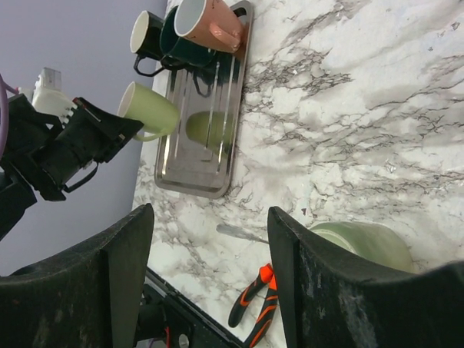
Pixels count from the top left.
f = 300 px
[request] sideways offset the light green mug located at (142, 104) vs gripper
1. 13.0 centimetres to the left
2. 13.0 centimetres to the right
[reply] 1. 13.0 centimetres to the left
[request] What's the straight-line gap from fingertip to the pink mug located at (205, 21)?
1. 74.3 centimetres
2. 21.0 centimetres
3. 39.5 centimetres
[reply] 3. 39.5 centimetres
[request] If the gripper moves 25 centimetres in the direction it points, is it still short of the light green mug located at (142, 104), or not?
1. No
2. Yes
[reply] 2. Yes
[request] Side offset from my fingertips to the metal tray located at (195, 157)?
1. 4.1 centimetres to the right
2. 4.1 centimetres to the left
[reply] 2. 4.1 centimetres to the left
[request] How far must the end effector move forward until its tips are level with the metal tray located at (195, 157)?
1. 17.6 centimetres
2. 32.5 centimetres
[reply] 2. 32.5 centimetres
